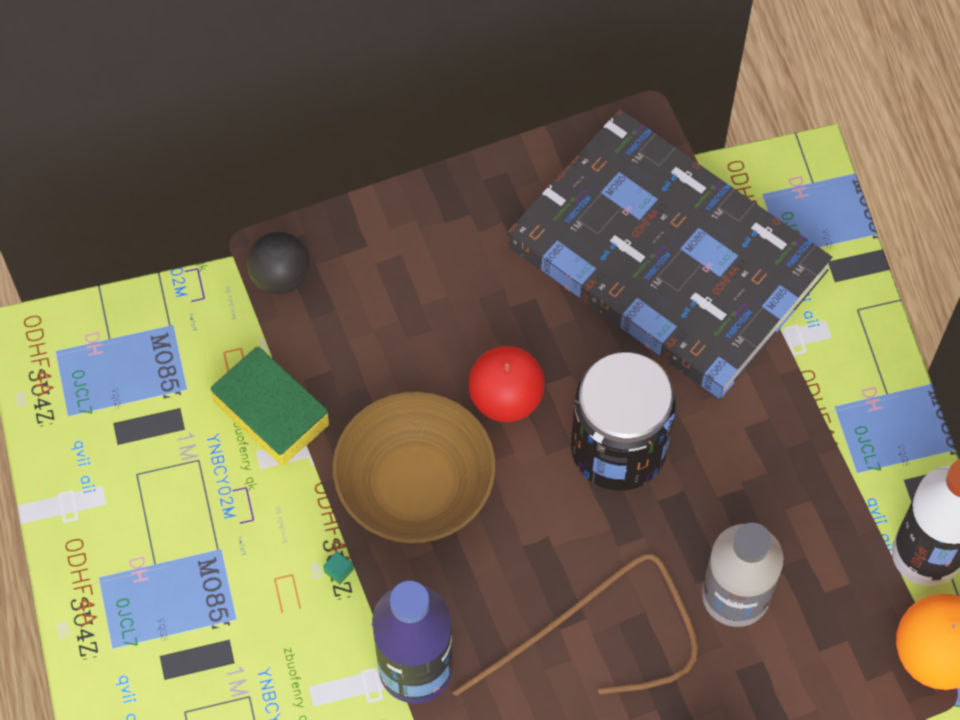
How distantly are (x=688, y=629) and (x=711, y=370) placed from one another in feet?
0.769

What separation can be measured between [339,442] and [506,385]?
0.502 ft

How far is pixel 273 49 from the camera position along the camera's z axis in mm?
2298

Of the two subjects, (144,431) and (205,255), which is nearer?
(144,431)

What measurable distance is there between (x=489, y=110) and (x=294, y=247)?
1.640 feet

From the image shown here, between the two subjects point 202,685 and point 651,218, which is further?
point 651,218

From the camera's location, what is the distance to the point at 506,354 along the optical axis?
202.3 cm

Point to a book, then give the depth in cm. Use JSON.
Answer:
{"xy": [669, 253], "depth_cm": 209.9}

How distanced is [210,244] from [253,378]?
61.1cm

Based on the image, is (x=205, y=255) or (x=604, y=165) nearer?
(x=604, y=165)

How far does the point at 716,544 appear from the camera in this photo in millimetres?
1909

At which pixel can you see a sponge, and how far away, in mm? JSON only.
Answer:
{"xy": [270, 405], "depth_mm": 2032}

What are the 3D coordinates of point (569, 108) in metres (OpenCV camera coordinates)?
(0.098, -0.277, 2.549)

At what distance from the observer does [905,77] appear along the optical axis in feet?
10.139

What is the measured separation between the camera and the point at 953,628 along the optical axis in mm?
1902

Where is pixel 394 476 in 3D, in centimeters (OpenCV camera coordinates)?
(-7.5, 10.2, 203.4)

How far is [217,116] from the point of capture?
238.5cm

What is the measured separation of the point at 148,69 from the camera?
2276 millimetres

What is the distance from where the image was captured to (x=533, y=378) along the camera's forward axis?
201.9 centimetres
